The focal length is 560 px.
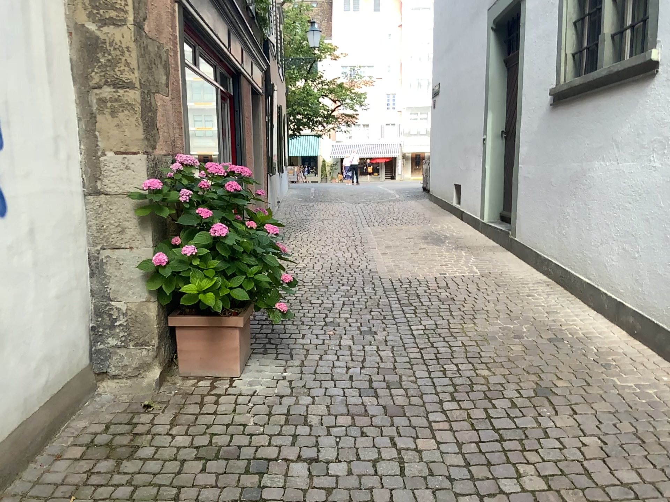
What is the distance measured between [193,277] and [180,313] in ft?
1.57

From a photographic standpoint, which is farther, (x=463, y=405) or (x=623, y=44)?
(x=623, y=44)

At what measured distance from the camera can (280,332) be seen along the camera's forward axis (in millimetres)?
4121

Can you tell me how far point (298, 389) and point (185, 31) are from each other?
2934mm

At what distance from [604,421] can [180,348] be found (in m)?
2.38

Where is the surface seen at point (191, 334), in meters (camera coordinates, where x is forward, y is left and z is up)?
(3.41, 0.85, -0.51)

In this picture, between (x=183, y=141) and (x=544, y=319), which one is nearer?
(x=183, y=141)

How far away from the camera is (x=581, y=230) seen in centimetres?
478

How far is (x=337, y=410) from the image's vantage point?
2.99 meters

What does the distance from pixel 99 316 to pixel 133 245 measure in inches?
17.5

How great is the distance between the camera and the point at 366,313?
462 cm

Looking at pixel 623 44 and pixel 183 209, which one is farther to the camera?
pixel 623 44

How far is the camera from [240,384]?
328cm

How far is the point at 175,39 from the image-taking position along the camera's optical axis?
3.54 meters

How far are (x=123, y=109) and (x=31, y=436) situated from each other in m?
1.67

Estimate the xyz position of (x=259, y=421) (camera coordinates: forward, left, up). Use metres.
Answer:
(2.87, 0.36, -0.87)

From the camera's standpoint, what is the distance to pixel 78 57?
2883 mm

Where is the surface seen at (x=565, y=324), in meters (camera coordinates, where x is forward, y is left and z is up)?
(4.20, -1.78, -0.55)

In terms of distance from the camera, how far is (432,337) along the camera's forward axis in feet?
13.3

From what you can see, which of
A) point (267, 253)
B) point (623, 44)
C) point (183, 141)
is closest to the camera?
point (267, 253)

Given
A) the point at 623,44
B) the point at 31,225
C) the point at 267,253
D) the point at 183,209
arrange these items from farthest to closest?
the point at 623,44 > the point at 267,253 > the point at 183,209 > the point at 31,225

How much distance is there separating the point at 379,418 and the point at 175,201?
162 centimetres

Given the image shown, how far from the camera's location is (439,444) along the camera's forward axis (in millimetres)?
2672
